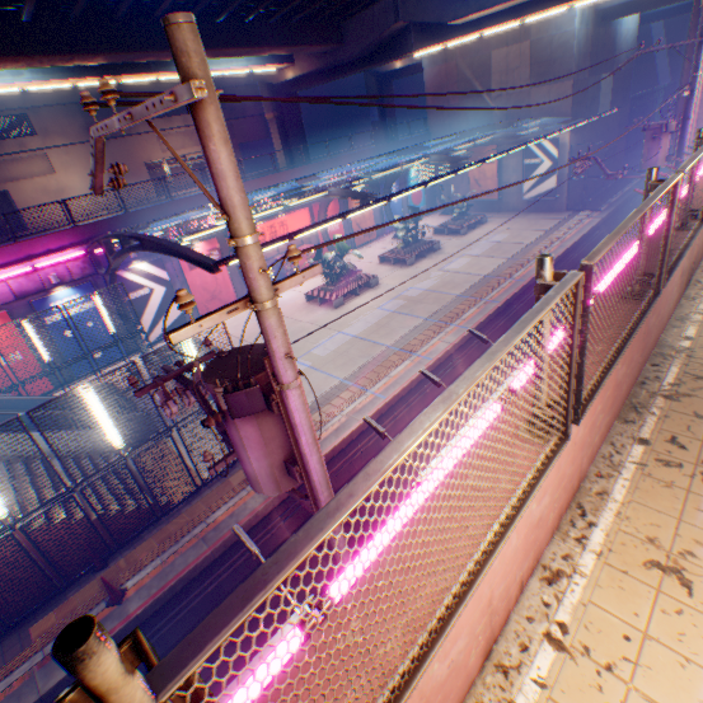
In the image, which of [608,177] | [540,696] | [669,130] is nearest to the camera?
[540,696]

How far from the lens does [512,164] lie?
32776 mm

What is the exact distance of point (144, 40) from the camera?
1894 cm

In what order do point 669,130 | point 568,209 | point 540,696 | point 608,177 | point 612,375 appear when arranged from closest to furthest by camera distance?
1. point 540,696
2. point 612,375
3. point 669,130
4. point 608,177
5. point 568,209

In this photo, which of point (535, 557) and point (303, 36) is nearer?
point (535, 557)

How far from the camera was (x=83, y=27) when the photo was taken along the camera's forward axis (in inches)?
681

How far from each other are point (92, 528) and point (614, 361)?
1283 centimetres

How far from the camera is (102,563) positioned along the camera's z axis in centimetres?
1127

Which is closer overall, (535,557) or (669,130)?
(535,557)

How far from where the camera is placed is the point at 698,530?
3138 millimetres

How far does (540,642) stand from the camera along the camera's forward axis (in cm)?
273

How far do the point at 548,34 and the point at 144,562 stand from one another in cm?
3708

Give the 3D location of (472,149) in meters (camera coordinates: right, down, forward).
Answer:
(10.21, -17.13, 33.59)

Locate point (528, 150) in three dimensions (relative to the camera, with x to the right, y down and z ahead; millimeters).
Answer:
(13676, -15586, 30702)

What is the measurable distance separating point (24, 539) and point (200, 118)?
38.6ft

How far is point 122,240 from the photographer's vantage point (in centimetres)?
1518

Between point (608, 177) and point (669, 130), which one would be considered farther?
point (608, 177)

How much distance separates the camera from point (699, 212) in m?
5.27

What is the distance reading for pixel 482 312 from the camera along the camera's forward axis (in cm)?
1988

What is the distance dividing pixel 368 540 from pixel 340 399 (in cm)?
539

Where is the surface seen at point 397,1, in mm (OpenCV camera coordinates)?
(2740, -20939, 23458)

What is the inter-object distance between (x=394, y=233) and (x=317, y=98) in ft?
103

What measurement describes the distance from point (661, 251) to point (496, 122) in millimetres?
34377
